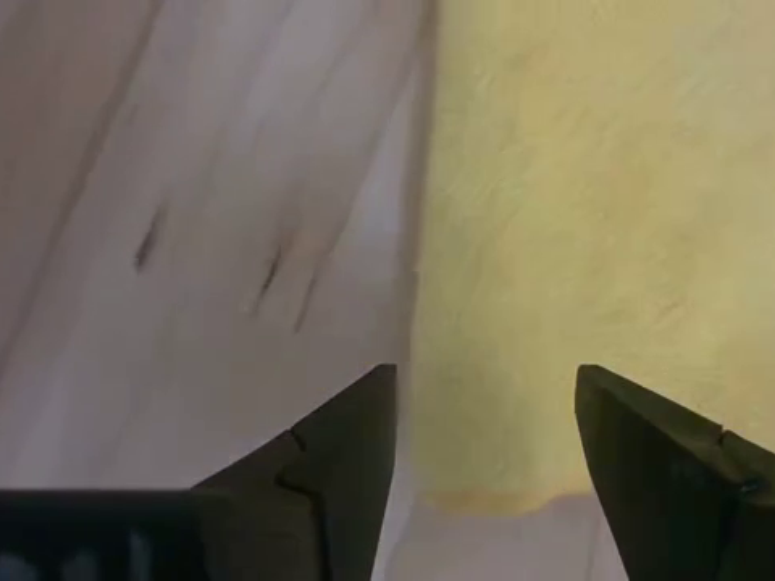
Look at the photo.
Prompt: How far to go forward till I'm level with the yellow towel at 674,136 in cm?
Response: 6.2 cm.

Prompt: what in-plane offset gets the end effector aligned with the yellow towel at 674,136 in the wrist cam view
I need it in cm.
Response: 5.7 cm right and 4.5 cm up.

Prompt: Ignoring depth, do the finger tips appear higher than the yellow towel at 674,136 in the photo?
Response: No.

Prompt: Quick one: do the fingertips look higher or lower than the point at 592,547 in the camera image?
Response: Higher.

